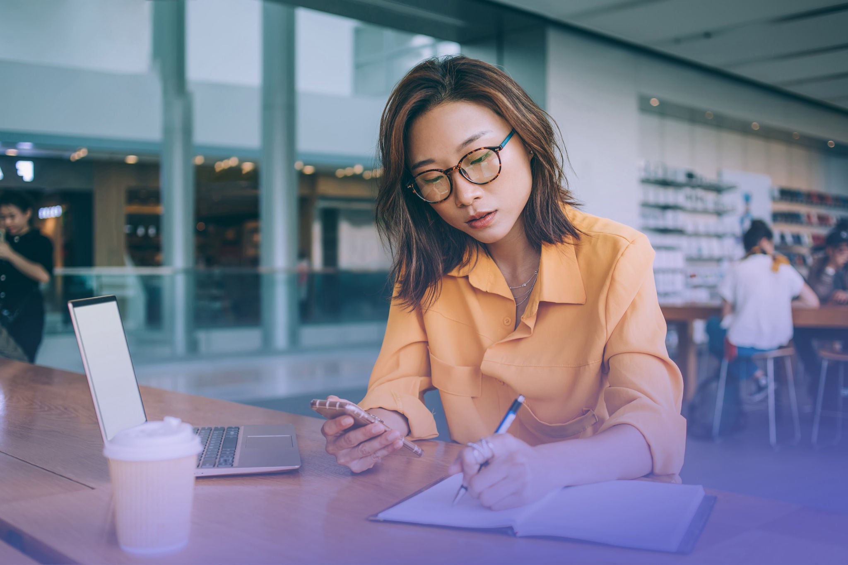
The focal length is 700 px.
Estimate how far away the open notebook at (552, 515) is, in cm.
74.7
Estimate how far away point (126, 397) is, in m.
1.06
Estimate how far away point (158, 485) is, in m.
0.65
